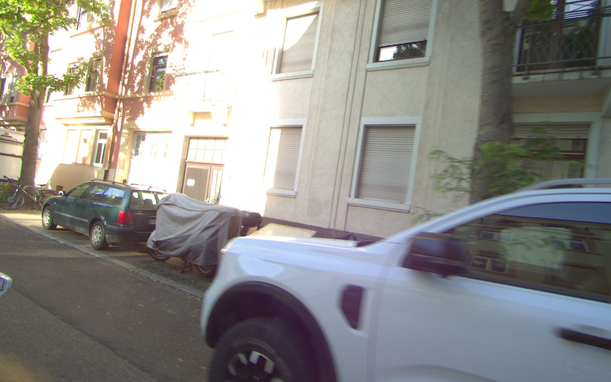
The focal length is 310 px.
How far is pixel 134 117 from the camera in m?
13.4

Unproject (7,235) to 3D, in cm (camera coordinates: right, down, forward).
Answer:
(-679, 78, 713)

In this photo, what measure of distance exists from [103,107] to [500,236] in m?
16.3

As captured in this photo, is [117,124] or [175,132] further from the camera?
[117,124]

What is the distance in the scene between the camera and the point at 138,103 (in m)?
13.3

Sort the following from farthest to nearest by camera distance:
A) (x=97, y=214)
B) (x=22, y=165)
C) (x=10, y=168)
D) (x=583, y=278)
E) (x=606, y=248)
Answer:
(x=10, y=168), (x=22, y=165), (x=97, y=214), (x=583, y=278), (x=606, y=248)

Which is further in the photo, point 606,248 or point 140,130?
point 140,130

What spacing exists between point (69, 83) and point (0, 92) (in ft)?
50.2

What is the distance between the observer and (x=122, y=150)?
1363 centimetres

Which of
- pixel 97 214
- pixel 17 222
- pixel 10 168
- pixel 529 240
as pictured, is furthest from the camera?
pixel 10 168

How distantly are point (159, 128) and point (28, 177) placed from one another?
16.1 feet

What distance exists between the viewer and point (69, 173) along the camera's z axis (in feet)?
51.8

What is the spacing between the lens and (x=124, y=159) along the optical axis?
44.7 feet

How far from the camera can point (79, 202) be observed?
24.5 ft

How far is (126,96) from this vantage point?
1362cm

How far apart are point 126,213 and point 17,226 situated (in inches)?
179

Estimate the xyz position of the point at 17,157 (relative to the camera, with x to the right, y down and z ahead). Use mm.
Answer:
(-11542, -1608, 12504)

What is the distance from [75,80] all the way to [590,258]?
49.6ft

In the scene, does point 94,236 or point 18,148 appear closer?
point 94,236

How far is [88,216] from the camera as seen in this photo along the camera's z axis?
7072 millimetres

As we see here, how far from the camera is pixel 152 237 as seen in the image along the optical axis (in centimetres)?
649

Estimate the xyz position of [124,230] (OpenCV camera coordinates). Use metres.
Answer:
(-3.78, 0.62, 6.50)

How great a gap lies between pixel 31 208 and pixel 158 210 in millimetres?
8525
